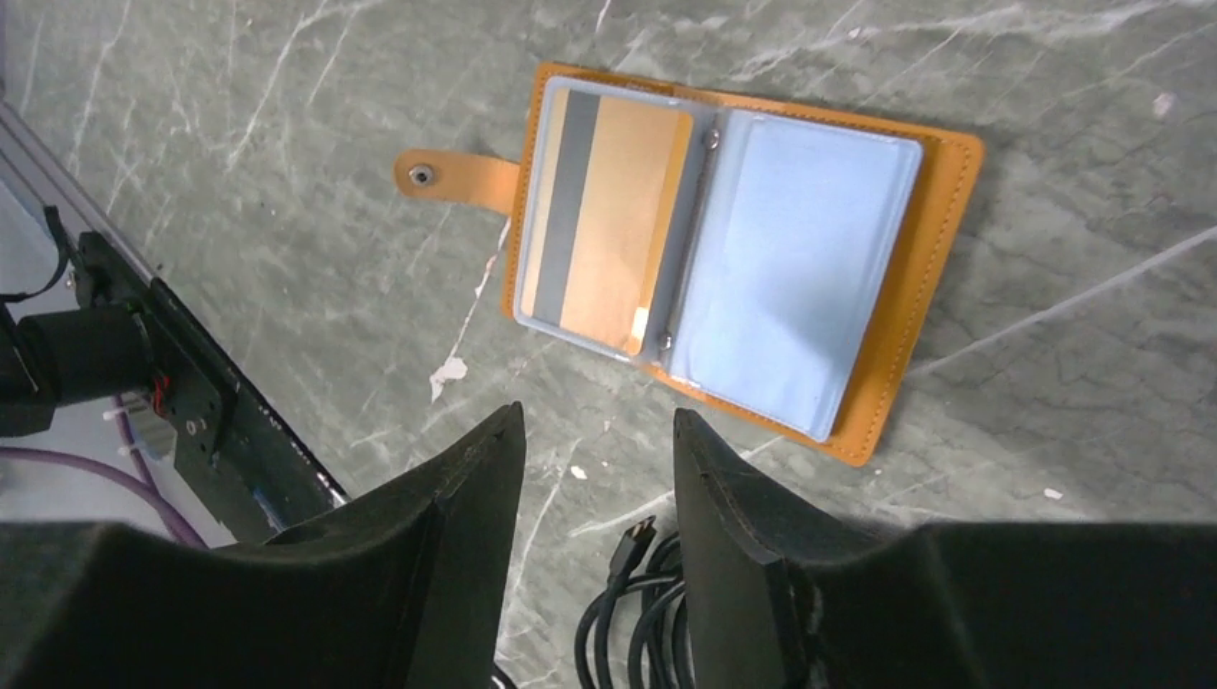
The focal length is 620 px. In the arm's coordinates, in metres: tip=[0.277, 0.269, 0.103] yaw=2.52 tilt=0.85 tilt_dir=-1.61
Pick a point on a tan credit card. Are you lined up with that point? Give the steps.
Tan credit card: pixel (614, 144)
Going straight down, the gripper lands at: (723, 358)
Offset right in the image ~ -0.038 m
Offset up in the image ~ 0.072 m
Image right, in the arm's axes = (cos(yaw), sin(yaw)) = (cos(2.52), sin(2.52)) = (-0.813, 0.582)
Image up, in the arm's axes = (-sin(yaw), cos(yaw)) = (-0.582, -0.813)
Move = offset right * image right + offset up * image up = -0.038 * (-0.813, 0.582) + 0.072 * (-0.582, -0.813) = (-0.011, -0.081) m
Target = tip + move = (0.277, 0.269) + (-0.011, -0.081) = (0.266, 0.188) m
Length of the move = sqrt((-0.011)**2 + (-0.081)**2) = 0.082 m
Lined up (within 0.02 m)? 0.082 >= 0.02, so no
